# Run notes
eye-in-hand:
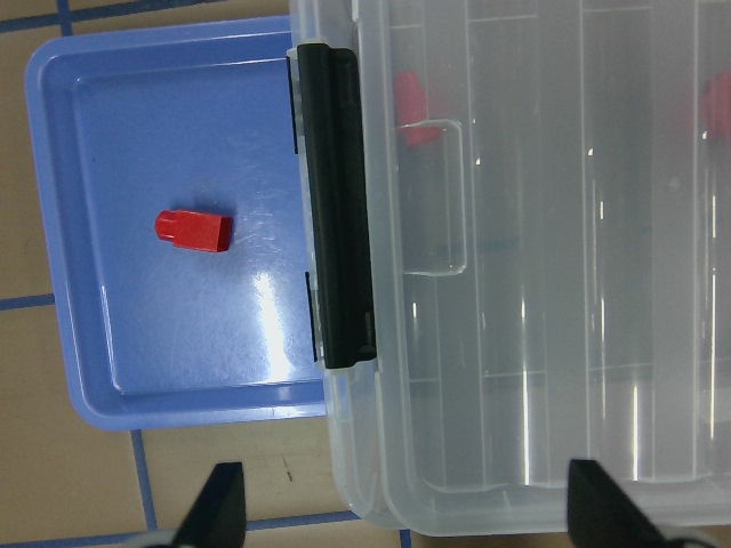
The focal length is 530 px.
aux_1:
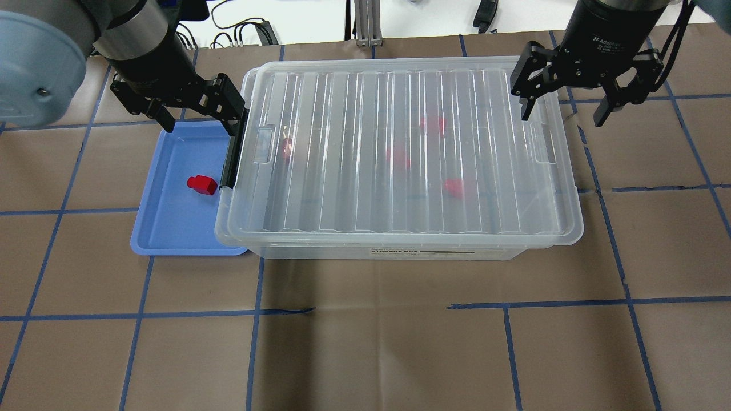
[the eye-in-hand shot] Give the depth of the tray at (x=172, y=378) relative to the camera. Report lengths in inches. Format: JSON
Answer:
{"value_in": 18.8}
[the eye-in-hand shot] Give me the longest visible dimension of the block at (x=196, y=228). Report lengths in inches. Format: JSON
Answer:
{"value_in": 2.4}
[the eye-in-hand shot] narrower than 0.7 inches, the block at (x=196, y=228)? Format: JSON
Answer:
{"value": false}
